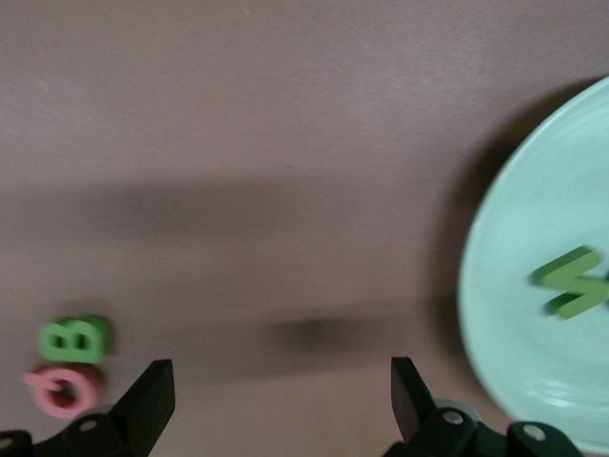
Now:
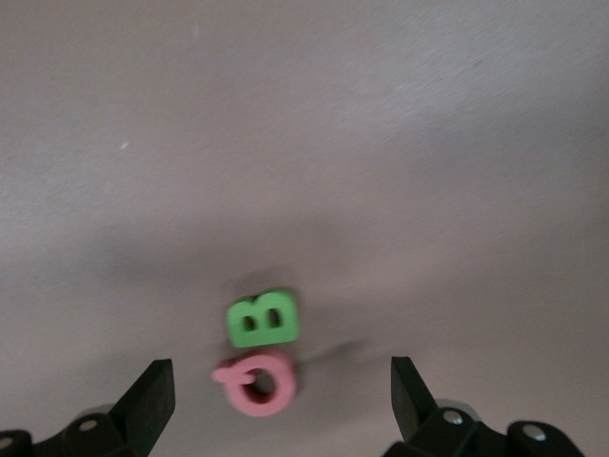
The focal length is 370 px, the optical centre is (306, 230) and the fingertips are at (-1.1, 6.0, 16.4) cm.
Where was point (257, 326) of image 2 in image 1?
[65, 346]
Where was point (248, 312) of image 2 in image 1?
[59, 333]
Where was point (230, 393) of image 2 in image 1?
[35, 394]
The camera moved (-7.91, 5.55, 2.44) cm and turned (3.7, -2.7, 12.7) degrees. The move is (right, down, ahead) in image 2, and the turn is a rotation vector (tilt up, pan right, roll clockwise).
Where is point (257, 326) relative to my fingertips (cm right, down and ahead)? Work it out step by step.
Same point in image 1: (65, 346)
Lens distortion: small
With the camera's turn undone = (65, 346) rotated by (-3.7, 2.7, -12.7) degrees = (117, 418)
Disparity in x = 117 − 257 = -140 px
Pixels from centre = 117 − 306 = -189 px
Depth = (focal length × move right − pixels from centre × move ahead) ÷ disparity = (370 × (-7.91) − (-189) × 2.44) ÷ (-140) = (-2926.7 − (-461.16)) ÷ (-140) = -2465.54 ÷ (-140) = 17.6 cm
Right of the camera = (x − centre x) × depth ÷ focal length = (257 − 306) × 17.6 ÷ 370 = -2.3 cm
Down from the camera = (y − centre y) × depth ÷ focal length = (326 − 230) × 17.6 ÷ 370 = 4.6 cm
Offset = (right, down, depth) − fingertips = (-2.3, 4.6, 17.6) − (-1.1, 6.0, 16.4) = (-1.2, -1.4, 1.2) cm
Would closing now pinch that exact spot? maybe
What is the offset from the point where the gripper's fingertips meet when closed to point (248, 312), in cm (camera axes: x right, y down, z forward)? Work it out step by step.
Same point in image 1: (59, 333)
Lens distortion: small
With the camera's turn undone = (59, 333) rotated by (-3.7, 2.7, -12.7) degrees = (108, 406)
Disparity in x = 108 − 248 = -140 px
Pixels from centre = 108 − 306 = -198 px
Depth = (focal length × move right − pixels from centre × move ahead) ÷ disparity = (370 × (-7.91) − (-198) × 2.44) ÷ (-140) = (-2926.7 − (-483.12)) ÷ (-140) = -2443.58 ÷ (-140) = 17.5 cm
Right of the camera = (x − centre x) × depth ÷ focal length = (248 − 306) × 17.5 ÷ 370 = -2.7 cm
Down from the camera = (y − centre y) × depth ÷ focal length = (312 − 230) × 17.5 ÷ 370 = 3.9 cm
Offset = (right, down, depth) − fingertips = (-2.7, 3.9, 17.5) − (-1.1, 6.0, 16.4) = (-1.6, -2.1, 1.1) cm
Would closing now pinch that exact spot? no
